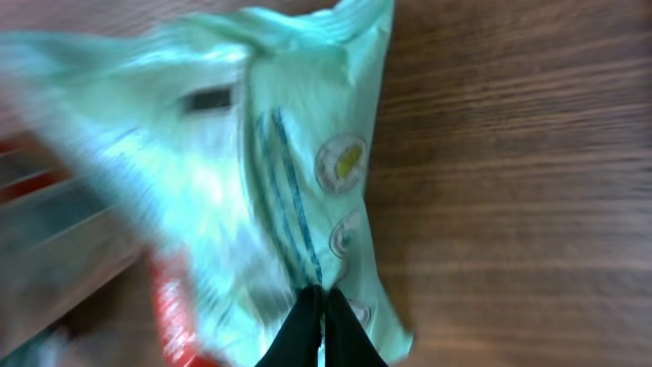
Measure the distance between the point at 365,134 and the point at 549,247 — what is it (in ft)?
0.195

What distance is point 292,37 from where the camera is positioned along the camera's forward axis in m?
0.087

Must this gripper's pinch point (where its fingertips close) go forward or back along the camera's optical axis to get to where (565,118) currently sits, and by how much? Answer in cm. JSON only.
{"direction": "back", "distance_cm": 1.7}

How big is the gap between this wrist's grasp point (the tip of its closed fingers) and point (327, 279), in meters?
0.007

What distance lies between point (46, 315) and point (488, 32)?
0.484 ft

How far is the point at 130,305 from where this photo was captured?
172 millimetres

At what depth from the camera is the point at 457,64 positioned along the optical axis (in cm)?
8.1

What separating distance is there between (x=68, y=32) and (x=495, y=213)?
0.512 ft

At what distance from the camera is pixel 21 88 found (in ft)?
0.416

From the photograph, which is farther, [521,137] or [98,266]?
[98,266]

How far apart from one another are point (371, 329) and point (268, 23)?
9.9 cm

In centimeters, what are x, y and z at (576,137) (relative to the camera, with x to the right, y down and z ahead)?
(6.0, -1.1, 7.8)

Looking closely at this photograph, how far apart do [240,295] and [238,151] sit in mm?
54

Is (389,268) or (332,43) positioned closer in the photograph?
(332,43)

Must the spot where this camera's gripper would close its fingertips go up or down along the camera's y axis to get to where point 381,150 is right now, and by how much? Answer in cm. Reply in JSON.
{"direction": "up", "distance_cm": 4.4}

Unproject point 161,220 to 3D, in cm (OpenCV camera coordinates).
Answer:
(-5.9, 1.4, 12.0)

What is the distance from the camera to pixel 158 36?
10.2 cm

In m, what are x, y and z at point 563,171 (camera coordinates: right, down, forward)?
(0.060, -0.003, 0.082)

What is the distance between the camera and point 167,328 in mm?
146

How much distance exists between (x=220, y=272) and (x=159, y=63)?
2.80 inches

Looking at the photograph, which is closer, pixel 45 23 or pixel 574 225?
pixel 574 225

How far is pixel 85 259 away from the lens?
0.110 meters

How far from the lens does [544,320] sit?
98mm

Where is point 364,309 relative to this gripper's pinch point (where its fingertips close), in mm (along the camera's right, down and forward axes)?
(13, 6, 12)

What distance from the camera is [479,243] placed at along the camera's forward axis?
0.316ft
